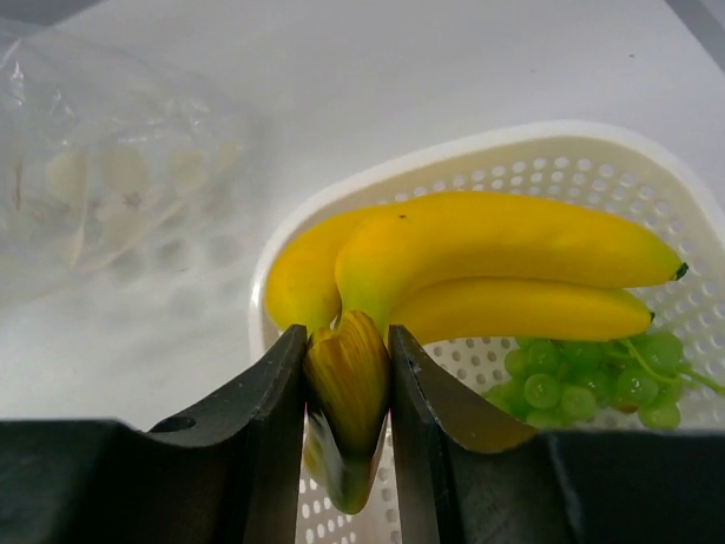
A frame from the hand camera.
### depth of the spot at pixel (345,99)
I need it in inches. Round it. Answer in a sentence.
The z-distance from the camera to the spot at pixel (345,99) is 15 inches.

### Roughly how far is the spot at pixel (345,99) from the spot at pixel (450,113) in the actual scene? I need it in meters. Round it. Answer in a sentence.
The vector from the spot at pixel (345,99) to the spot at pixel (450,113) has a length of 0.09 meters.

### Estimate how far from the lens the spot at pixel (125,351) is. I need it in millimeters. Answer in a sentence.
Seen from the camera, the spot at pixel (125,351) lies at a depth of 357 millimeters.

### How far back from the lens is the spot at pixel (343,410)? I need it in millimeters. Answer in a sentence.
The spot at pixel (343,410) appears at a camera distance of 119 millimeters.

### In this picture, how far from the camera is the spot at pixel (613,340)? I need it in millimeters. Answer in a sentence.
The distance from the camera to the spot at pixel (613,340) is 242 millimeters.

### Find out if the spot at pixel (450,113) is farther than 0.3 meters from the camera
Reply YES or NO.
YES

